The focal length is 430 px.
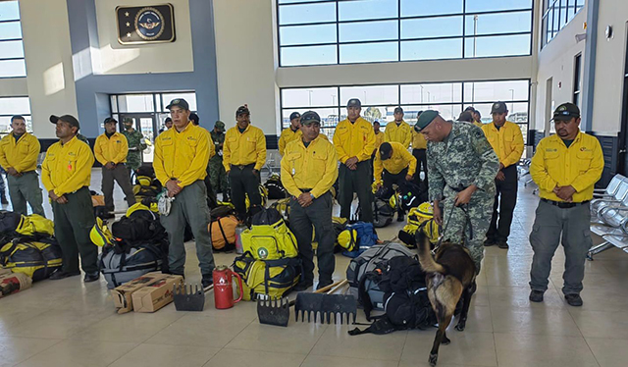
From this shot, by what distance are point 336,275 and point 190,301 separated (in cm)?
147

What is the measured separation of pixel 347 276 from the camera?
3.60 meters

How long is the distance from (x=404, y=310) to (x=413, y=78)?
12.4 meters

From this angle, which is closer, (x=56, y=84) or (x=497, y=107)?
(x=497, y=107)

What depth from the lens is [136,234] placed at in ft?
14.0

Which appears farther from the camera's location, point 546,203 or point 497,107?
point 497,107

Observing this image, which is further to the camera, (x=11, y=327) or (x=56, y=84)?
(x=56, y=84)

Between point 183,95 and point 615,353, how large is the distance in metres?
15.4

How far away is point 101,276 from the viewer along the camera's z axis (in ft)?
15.0

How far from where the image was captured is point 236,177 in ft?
20.0

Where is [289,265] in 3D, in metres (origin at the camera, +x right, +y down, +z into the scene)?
(-0.21, 0.71, 3.75)

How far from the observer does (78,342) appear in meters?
3.06

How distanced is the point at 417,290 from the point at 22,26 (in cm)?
1848

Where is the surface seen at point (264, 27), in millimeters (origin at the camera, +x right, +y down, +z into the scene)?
(-1653, -5189, 14398)

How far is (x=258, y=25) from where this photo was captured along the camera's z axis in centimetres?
1443

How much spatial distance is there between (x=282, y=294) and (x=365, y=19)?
12922 millimetres

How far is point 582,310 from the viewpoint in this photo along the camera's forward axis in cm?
332

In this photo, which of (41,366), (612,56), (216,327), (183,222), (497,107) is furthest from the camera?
(612,56)

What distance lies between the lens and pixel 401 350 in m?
2.78

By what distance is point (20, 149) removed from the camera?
5.92m

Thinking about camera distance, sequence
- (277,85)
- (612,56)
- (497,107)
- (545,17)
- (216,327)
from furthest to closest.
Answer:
(277,85), (545,17), (612,56), (497,107), (216,327)

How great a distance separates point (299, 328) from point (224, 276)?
2.59ft

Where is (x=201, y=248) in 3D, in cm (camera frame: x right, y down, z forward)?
(-107, 62, 412)
